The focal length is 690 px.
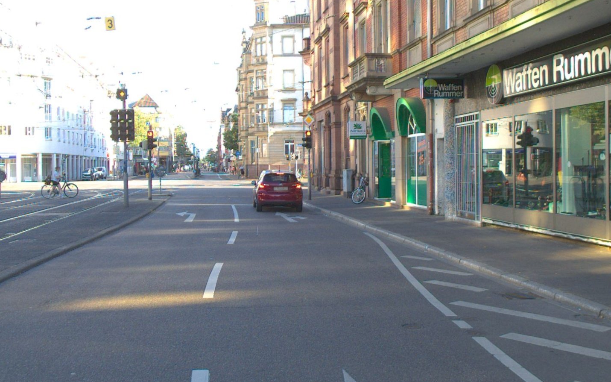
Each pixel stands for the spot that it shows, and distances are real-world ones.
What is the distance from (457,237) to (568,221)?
2458mm

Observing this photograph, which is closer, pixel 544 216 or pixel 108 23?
pixel 544 216

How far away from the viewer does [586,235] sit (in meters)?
12.6

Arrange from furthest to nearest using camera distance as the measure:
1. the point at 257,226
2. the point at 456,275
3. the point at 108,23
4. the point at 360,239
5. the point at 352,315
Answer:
the point at 108,23, the point at 257,226, the point at 360,239, the point at 456,275, the point at 352,315

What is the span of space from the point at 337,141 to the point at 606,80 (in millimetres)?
23833

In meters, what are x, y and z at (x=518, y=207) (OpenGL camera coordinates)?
(4.59, -0.34, -15.07)

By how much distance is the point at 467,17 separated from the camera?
18190mm

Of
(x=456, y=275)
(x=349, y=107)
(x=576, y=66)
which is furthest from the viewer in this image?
(x=349, y=107)

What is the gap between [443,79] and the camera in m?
18.6

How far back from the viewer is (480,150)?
55.9ft

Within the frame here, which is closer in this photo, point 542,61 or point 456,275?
point 456,275

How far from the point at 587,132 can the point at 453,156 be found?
5571 millimetres

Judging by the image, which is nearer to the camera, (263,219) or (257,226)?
(257,226)

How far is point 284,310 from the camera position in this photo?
7.58 meters

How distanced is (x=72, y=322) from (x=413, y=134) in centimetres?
1757

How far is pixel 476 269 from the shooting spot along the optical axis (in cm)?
1096

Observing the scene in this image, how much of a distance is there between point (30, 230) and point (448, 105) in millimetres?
11211

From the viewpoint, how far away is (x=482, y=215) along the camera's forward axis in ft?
56.0

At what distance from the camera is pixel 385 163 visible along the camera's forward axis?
28.2m

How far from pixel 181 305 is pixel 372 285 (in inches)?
106

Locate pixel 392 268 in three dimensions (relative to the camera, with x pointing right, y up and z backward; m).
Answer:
(1.36, -1.15, -10.89)

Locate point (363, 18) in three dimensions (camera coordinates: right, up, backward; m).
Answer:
(2.51, 7.15, -29.93)

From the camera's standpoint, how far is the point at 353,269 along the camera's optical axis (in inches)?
417
